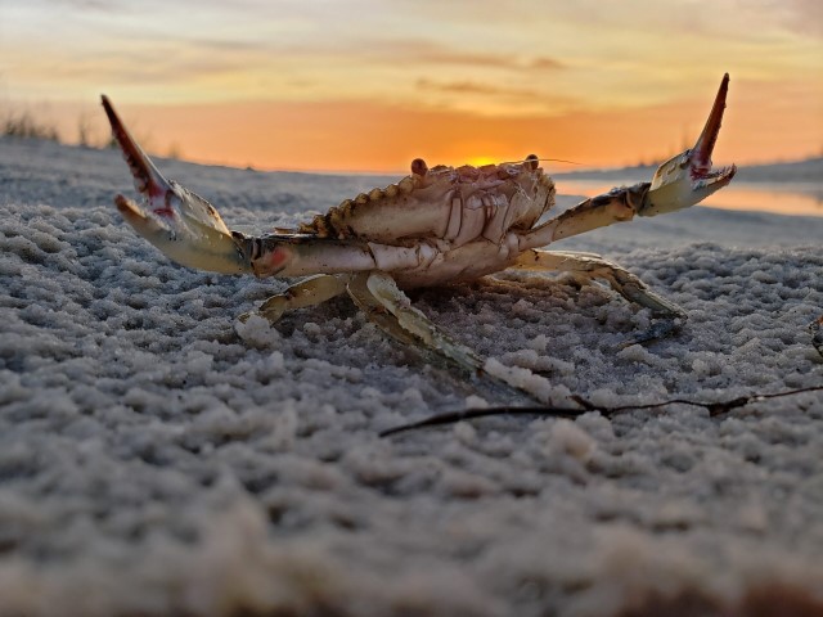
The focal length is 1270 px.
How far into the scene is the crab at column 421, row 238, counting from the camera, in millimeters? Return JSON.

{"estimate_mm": 564}

